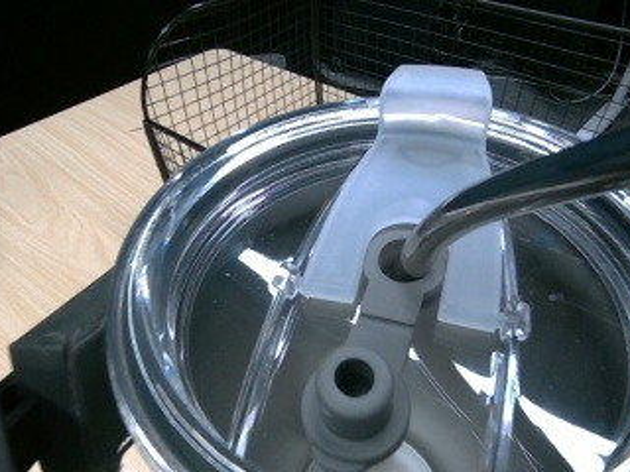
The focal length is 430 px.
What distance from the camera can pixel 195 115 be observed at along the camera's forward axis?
52.8cm

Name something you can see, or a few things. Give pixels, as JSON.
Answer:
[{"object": "metal straw", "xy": [609, 156]}]

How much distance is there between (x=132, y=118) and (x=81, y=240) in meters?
0.201

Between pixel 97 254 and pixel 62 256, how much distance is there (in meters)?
0.029

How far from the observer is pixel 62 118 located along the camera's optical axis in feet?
1.745

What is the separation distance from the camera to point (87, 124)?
0.520 meters

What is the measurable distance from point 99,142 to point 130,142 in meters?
0.035

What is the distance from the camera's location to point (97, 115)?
53.3 cm

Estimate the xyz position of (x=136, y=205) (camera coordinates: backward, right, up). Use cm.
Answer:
(-41.4, -16.7, 2.9)

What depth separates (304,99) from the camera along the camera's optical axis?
54.2cm

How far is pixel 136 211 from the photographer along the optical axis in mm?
408

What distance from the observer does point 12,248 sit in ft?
1.264

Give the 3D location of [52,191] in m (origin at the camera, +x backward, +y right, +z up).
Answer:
(-0.437, -0.257, 0.044)

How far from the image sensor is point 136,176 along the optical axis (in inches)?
17.52

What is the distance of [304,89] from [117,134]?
0.232 meters
